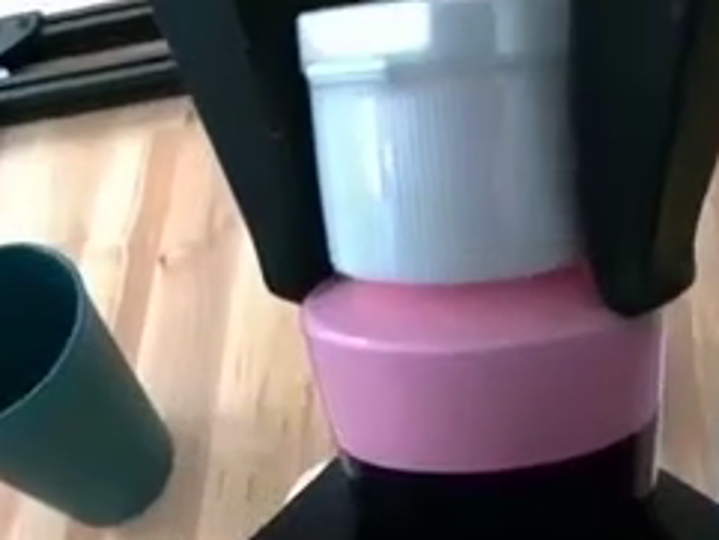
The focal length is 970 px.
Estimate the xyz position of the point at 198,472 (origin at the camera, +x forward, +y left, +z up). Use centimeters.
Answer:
(41.3, 6.9, -8.7)

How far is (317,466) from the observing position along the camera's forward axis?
399mm

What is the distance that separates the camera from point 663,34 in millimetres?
66

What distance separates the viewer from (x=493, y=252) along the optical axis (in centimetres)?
7.5

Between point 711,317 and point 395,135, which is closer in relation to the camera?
point 395,135

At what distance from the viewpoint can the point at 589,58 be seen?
6.9cm

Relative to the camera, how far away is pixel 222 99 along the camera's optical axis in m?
0.09

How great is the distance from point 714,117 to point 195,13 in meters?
0.04

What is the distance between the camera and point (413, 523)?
0.265ft

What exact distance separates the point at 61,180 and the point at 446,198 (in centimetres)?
51.6

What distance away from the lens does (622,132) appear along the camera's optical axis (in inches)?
2.74

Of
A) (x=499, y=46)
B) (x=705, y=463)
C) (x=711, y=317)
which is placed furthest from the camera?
(x=711, y=317)

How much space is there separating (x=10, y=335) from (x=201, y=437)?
0.09 m

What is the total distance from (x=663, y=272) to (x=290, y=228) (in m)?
0.03

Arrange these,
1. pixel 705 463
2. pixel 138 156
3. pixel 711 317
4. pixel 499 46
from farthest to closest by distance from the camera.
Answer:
pixel 138 156 → pixel 711 317 → pixel 705 463 → pixel 499 46

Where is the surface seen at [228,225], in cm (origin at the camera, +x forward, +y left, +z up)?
(50.1, 6.6, 2.2)

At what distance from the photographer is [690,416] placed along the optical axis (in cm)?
36.7

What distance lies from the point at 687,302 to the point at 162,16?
0.35 meters

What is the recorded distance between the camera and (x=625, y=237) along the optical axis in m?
0.07

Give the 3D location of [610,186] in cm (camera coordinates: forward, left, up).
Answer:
(7.1, -1.9, 0.6)

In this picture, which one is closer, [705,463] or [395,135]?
[395,135]

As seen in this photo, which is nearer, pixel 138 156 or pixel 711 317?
pixel 711 317
